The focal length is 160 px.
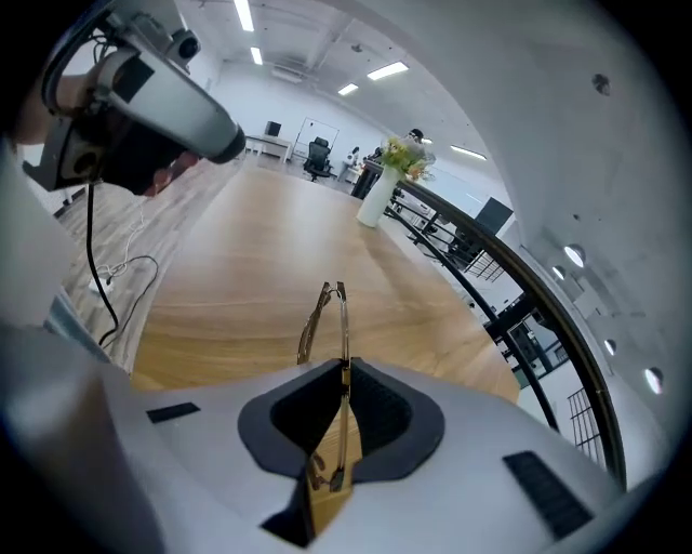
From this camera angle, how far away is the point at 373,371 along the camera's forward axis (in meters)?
0.09

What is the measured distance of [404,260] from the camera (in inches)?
21.32

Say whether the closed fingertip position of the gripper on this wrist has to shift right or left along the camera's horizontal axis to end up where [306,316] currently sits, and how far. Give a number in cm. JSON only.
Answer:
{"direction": "left", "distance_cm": 4.9}

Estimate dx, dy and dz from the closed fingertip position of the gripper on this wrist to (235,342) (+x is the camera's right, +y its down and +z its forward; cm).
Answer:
(-11.5, 1.8, 4.5)

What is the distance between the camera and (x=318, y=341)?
0.655 ft

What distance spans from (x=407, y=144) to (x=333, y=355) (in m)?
0.63

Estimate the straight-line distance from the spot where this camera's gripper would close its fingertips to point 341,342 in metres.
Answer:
0.11

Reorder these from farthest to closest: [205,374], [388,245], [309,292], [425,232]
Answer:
[425,232] → [388,245] → [309,292] → [205,374]

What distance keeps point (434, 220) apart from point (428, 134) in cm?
421.6

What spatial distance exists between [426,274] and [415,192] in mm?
613

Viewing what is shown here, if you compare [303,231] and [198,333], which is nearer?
[198,333]

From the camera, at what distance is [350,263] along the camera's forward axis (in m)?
0.37

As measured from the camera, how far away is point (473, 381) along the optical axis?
0.26 metres

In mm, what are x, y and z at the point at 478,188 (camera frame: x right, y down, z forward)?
(3726, -2498, 3533)

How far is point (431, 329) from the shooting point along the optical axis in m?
0.32

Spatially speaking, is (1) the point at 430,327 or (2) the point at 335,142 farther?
(2) the point at 335,142

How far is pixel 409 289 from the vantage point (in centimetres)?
40.3

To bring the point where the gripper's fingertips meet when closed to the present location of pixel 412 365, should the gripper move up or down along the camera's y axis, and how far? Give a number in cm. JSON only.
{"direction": "down", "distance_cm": 8.8}

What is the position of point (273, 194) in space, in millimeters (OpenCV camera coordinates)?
(-242, -273, 476)

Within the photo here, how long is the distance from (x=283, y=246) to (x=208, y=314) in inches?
7.50

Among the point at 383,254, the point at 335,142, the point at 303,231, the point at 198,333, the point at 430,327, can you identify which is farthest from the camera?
the point at 335,142

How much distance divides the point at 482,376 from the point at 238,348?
48.0 centimetres

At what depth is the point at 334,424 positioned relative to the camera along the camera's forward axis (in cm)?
13.6

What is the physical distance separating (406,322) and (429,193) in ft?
2.65

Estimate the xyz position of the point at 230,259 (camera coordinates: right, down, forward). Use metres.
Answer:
(-0.184, -0.029, 0.227)

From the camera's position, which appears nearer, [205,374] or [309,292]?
[205,374]

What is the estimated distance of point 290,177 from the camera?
70.7cm
